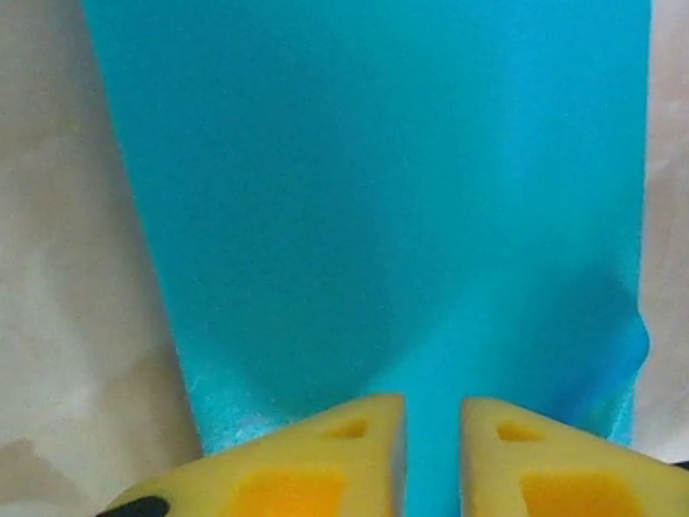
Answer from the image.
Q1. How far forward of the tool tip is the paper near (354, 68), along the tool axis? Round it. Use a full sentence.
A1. Counting only the direction the gripper points, the paper near (354, 68) is ahead of the jaw tips by 0.02 m.

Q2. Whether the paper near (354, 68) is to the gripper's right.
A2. nope

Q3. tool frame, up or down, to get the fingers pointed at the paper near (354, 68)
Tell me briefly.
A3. Shift up.

